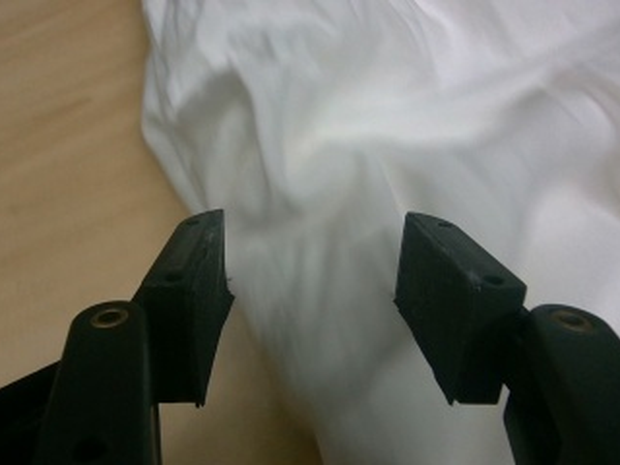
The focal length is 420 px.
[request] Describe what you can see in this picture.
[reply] Two black gripper jaws are open over a crumpled white cloth lying on a light brown, wood-like surface.
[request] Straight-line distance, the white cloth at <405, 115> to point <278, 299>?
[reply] 110mm
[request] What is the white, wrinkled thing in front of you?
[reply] It is a piece of fabric.
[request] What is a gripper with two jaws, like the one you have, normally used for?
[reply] It is used for grasping and holding objects.
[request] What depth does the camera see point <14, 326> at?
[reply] 161mm
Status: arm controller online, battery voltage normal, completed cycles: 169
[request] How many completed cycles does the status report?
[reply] 169 cycles
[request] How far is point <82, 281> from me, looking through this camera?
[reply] 170mm
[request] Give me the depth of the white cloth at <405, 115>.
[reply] 208mm
